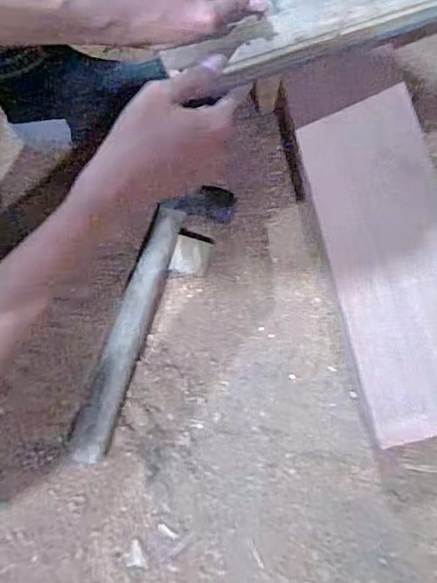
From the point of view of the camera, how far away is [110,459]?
0.500 meters

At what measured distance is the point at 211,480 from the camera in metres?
0.495

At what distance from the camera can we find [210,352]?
50.1 cm

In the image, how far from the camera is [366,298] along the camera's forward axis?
435mm

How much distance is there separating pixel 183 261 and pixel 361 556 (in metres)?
0.296

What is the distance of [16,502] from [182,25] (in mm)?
431

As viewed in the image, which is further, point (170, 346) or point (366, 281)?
point (170, 346)

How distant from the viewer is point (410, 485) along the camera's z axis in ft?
1.534

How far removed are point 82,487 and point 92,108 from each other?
33.5 cm

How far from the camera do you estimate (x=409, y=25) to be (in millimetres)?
401

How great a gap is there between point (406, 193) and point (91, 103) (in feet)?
0.991

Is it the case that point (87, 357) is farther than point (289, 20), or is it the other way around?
point (87, 357)

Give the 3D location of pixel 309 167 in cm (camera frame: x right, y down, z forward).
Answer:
(8.5, -11.7, 45.2)

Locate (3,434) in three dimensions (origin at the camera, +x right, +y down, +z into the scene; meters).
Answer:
(-0.185, 0.117, 0.513)

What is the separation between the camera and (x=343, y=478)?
47.9 centimetres

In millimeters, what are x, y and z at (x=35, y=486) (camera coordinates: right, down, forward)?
(-154, 160, 511)

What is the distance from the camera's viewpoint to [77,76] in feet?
1.430

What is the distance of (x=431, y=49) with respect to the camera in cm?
48.9

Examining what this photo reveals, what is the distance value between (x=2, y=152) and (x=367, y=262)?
1.284 ft

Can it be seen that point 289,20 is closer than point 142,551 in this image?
Yes

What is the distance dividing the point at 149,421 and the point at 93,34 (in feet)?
1.103
